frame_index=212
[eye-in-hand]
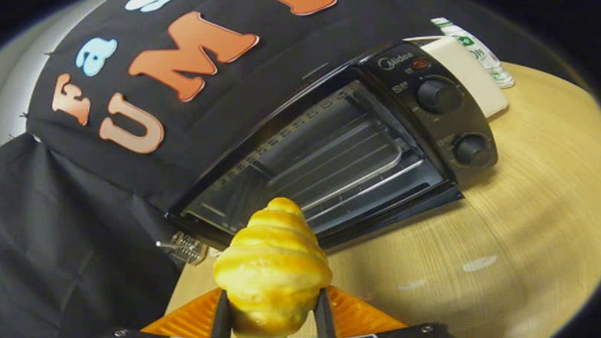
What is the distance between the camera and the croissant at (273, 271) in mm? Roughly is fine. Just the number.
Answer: 107
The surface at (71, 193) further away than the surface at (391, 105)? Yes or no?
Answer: yes
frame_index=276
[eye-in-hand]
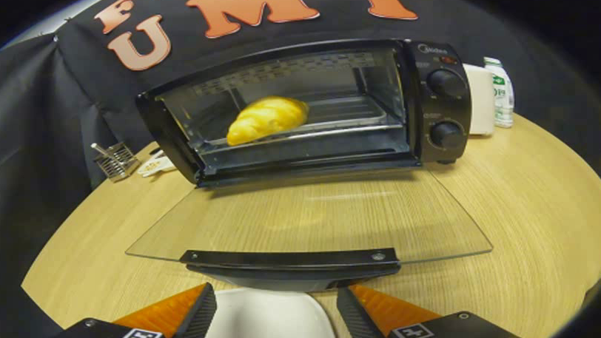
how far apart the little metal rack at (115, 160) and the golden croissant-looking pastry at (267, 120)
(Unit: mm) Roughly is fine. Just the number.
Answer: 596
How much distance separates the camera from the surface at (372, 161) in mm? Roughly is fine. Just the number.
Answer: 248
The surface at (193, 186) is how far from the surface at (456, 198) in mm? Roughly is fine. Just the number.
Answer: 375
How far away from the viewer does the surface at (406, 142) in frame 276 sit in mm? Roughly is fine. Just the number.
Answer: 244
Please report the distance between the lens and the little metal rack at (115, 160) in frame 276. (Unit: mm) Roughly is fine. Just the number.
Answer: 559
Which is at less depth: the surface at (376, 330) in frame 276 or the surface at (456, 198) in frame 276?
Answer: surface at (376, 330) in frame 276
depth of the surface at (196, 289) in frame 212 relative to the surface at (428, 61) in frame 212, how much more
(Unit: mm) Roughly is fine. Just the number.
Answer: 401
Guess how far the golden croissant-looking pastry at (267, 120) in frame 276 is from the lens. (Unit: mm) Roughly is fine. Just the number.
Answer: 236
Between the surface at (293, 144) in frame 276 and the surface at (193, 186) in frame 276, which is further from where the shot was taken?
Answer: surface at (193, 186) in frame 276
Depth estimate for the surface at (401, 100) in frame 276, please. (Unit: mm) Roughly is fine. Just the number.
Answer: 218
